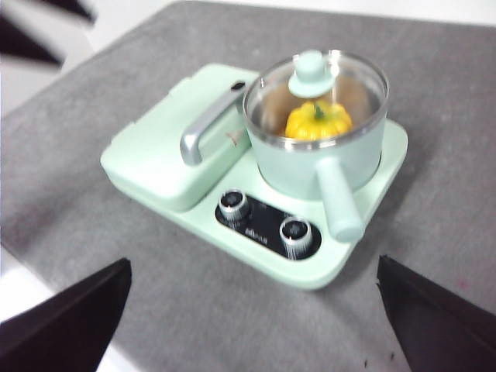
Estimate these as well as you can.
Along the gripper's pointing direction, the lid at (x=321, y=87) lies ahead of the fingertips by 264 mm.
Taken left-right from the claw, the lid at (x=321, y=87) is located 68 mm to the right.
